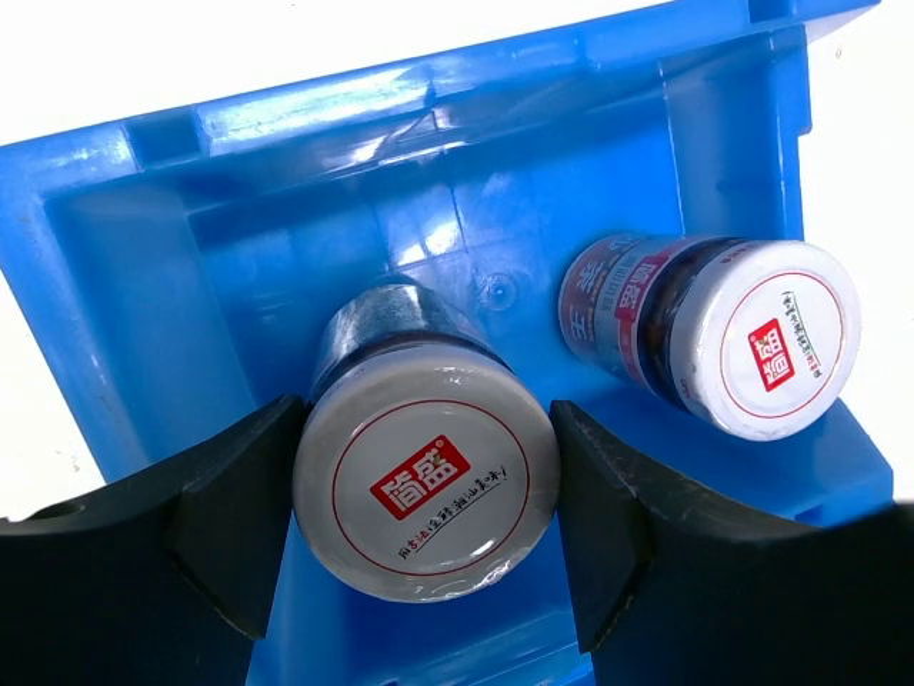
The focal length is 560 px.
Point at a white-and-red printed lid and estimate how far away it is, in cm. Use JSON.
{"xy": [426, 485], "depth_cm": 12.1}
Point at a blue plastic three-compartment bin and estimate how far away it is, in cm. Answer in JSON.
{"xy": [182, 246], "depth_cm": 18.6}
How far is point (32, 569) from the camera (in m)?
0.052
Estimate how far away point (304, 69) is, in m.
0.206
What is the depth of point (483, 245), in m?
0.235
